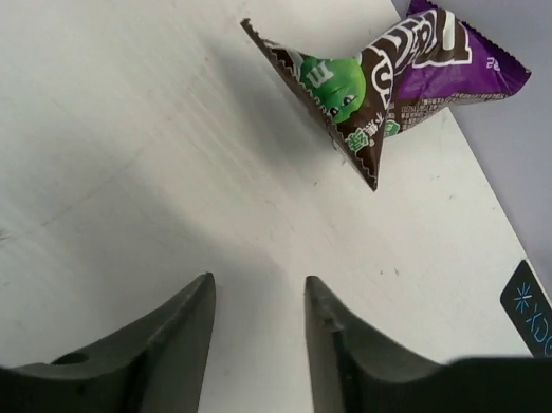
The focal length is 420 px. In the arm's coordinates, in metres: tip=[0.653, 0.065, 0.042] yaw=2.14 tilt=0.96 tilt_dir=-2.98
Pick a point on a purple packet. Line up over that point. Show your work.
Purple packet: pixel (431, 63)
Going straight down, the gripper lands at: (244, 281)
Error right in the image ~ 0.062 m
Error up in the image ~ 0.084 m
Image right, in the arm's axes = (cos(yaw), sin(yaw)) = (cos(2.14), sin(2.14)) = (-0.539, 0.842)
Image up, in the arm's axes = (-sin(yaw), cos(yaw)) = (-0.842, -0.539)
Move = error right * image right + error up * image up = 0.062 * (-0.539, 0.842) + 0.084 * (-0.842, -0.539) = (-0.104, 0.007) m
New position = tip + move = (0.653, 0.065) + (-0.104, 0.007) = (0.549, 0.072) m
Length of the move = sqrt((-0.104)**2 + 0.007**2) = 0.104 m
Lined up before moving (within 0.02 m)? 0.104 >= 0.02, so no
